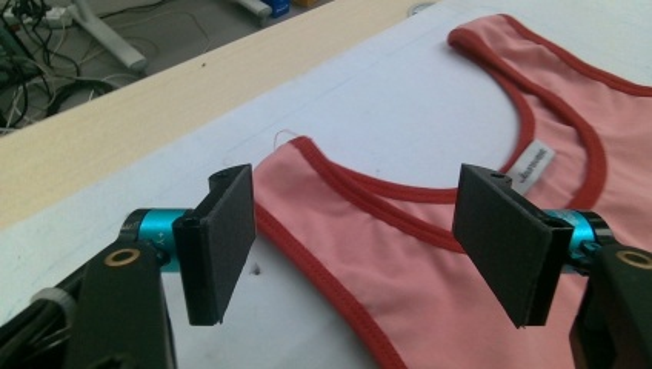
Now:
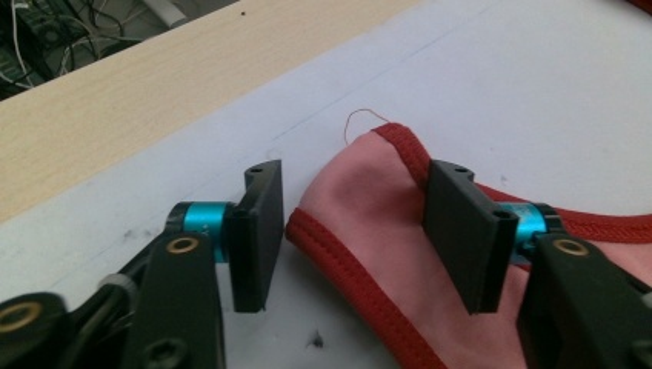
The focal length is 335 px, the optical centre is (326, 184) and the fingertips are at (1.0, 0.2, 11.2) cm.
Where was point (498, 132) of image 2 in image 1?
[377, 143]
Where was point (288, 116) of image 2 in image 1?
[237, 136]
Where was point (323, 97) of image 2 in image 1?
[261, 123]
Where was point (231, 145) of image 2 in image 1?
[198, 157]
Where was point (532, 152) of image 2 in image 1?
[398, 154]
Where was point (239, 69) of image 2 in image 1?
[202, 106]
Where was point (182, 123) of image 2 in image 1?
[159, 145]
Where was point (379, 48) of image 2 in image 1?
[300, 89]
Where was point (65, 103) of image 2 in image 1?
[64, 133]
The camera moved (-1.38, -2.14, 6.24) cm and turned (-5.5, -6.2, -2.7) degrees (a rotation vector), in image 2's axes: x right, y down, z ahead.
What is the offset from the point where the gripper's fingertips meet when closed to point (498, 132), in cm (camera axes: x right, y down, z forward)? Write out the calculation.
In image 1: (377, 143)
Lens distortion: small
With the camera's turn undone = (377, 143) rotated by (5.5, 6.2, 2.7) degrees = (419, 112)
Shift in x = 419 − 498 = -79 px
Pixels from centre = 419 − 326 = 93 px
Depth = (focal length × move right − pixels from centre × move ahead) / shift = (335 × (-1.38) − 93 × 6.24) / (-79) = (-462.3 − 580.32) / (-79) = -1042.62 / (-79) = 13.2 cm
Right of the camera = (x − centre x) × depth / focal length = (498 − 326) × 13.2 / 335 = 6.8 cm
Down from the camera = (y − centre y) × depth / focal length = (132 − 184) × 13.2 / 335 = -2.0 cm
From the fingertips = (right, down, depth) − fingertips = (6.8, -2.0, 13.2) − (1.0, 0.2, 11.2) = (5.8, -2.2, 2.0) cm
Would closing now pinch that exact spot? no
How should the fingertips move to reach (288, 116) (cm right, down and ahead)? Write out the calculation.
In image 1: (237, 136)
Lens distortion: small
With the camera's turn undone = (237, 136) rotated by (5.5, 6.2, 2.7) degrees = (277, 101)
Shift in y = 101 − 116 = -15 px
Pixels from centre = 101 − 184 = -83 px
Depth = (focal length × move down − pixels from centre × move ahead) / shift = (335 × (-2.14) − (-83) × 6.24) / (-15) = (-716.9 − (-517.92)) / (-15) = -198.98 / (-15) = 13.3 cm
Right of the camera = (x − centre x) × depth / focal length = (288 − 326) × 13.3 / 335 = -1.5 cm
Down from the camera = (y − centre y) × depth / focal length = (116 − 184) × 13.3 / 335 = -2.7 cm
From the fingertips = (right, down, depth) − fingertips = (-1.5, -2.7, 13.3) − (1.0, 0.2, 11.2) = (-2.5, -2.9, 2.1) cm
Would closing now pinch that exact spot? no
